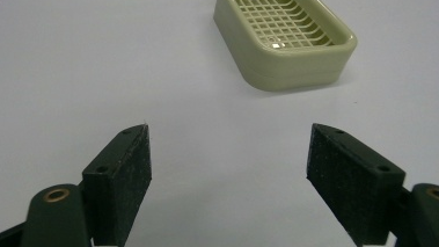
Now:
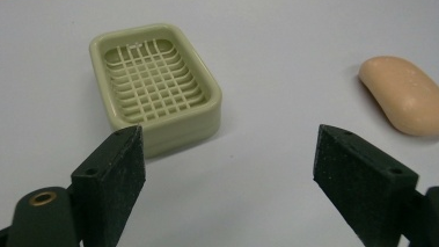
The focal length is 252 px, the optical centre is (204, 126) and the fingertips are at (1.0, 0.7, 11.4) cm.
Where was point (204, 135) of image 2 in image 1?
[328, 79]
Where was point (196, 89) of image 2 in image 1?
[321, 37]
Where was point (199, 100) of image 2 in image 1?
[325, 46]
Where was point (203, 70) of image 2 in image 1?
[332, 17]
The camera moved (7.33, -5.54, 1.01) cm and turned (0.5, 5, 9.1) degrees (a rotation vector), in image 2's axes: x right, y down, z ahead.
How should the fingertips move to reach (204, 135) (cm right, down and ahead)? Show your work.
Same point in image 1: (328, 79)
Lens distortion: small
With the camera's turn undone = (328, 79) rotated by (-0.5, -5, -9.1) degrees = (293, 66)
Shift in x = 293 - 204 = 89 px
Pixels from centre = 293 - 204 = 89 px
Depth = (focal length * move right - pixels from centre * move ahead) / shift = (252 * 7.33 - 89 * 1.01) / 89 = (1847.16 - 89.89) / 89 = 1757.27 / 89 = 19.7 cm
Right of the camera = (x - centre x) * depth / focal length = (204 - 204) * 19.7 / 252 = 0.0 cm
Down from the camera = (y - centre y) * depth / focal length = (135 - 126) * 19.7 / 252 = 0.7 cm
From the fingertips = (right, down, depth) - fingertips = (0.0, 0.7, 19.7) - (1.0, 0.7, 11.4) = (-1.0, 0.0, 8.3) cm
Would the fingertips close on that exact spot? no
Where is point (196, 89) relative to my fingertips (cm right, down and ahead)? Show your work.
Same point in image 1: (321, 37)
Lens distortion: small
With the camera's turn undone = (321, 37) rotated by (-0.5, -5, -9.1) degrees = (280, 27)
Shift in x = 280 - 196 = 84 px
Pixels from centre = 280 - 204 = 76 px
Depth = (focal length * move right - pixels from centre * move ahead) / shift = (252 * 7.33 - 76 * 1.01) / 84 = (1847.16 - 76.76) / 84 = 1770.4 / 84 = 21.1 cm
Right of the camera = (x - centre x) * depth / focal length = (196 - 204) * 21.1 / 252 = -0.7 cm
Down from the camera = (y - centre y) * depth / focal length = (89 - 126) * 21.1 / 252 = -3.1 cm
From the fingertips = (right, down, depth) - fingertips = (-0.7, -3.1, 21.1) - (1.0, 0.7, 11.4) = (-1.7, -3.8, 9.7) cm
Would the fingertips close on that exact spot? no
